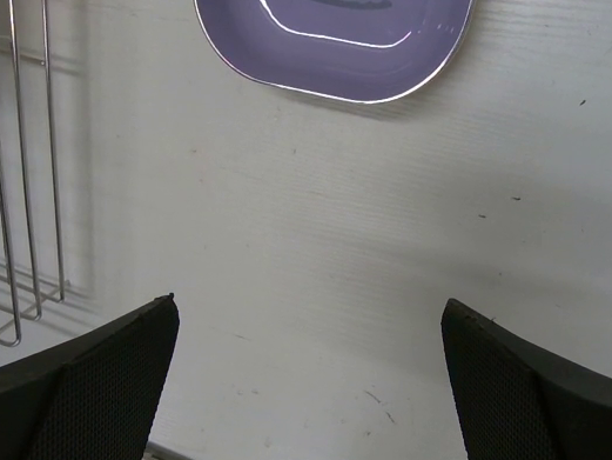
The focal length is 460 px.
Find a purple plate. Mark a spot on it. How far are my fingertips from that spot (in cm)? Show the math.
Where the fingertips would meet: pixel (308, 307), depth ≈ 14.9 cm
Purple plate: pixel (357, 34), depth ≈ 25.7 cm
Forward = object depth - fingertip depth = 25.7 - 14.9 = 10.8 cm
Right of the fingertips ≈ 2.3 cm
Down from the fingertips ≈ -14.1 cm
Straight-line distance = √(forward² + right² + down²) = √(10.8² + 2.3² + (-14.1)²) = 17.9 cm
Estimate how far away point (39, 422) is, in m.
0.078
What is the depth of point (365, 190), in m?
0.300
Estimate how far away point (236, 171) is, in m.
0.324
